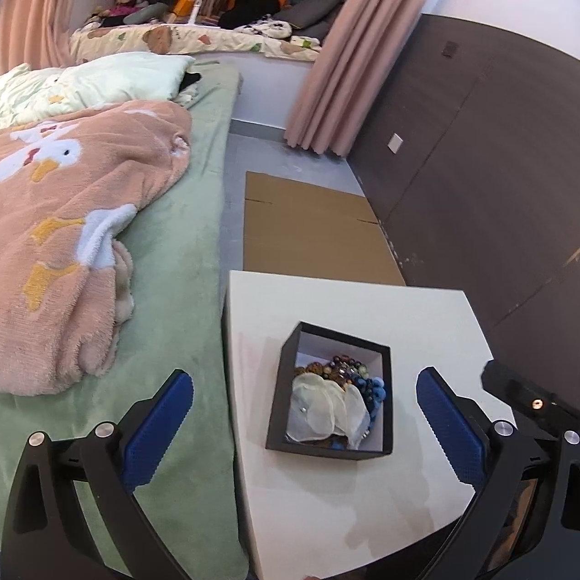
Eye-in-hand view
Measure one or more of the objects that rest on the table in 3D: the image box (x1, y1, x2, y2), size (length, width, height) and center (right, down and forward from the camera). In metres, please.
black open box: [266, 322, 393, 460]; [0.122, 0.118, 0.058]; [0.041, 0.107, 0.259] m

